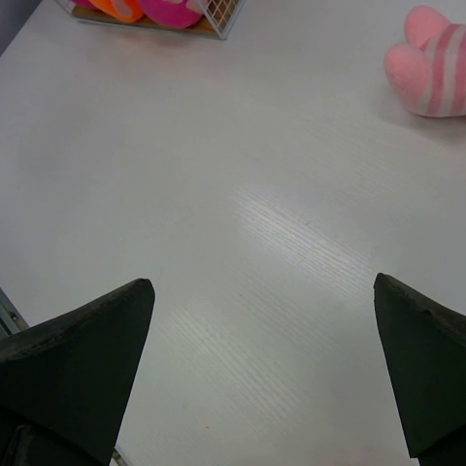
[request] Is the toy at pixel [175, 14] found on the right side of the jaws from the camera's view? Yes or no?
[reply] No.
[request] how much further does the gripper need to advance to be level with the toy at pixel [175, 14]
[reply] Close to 40.4 cm.
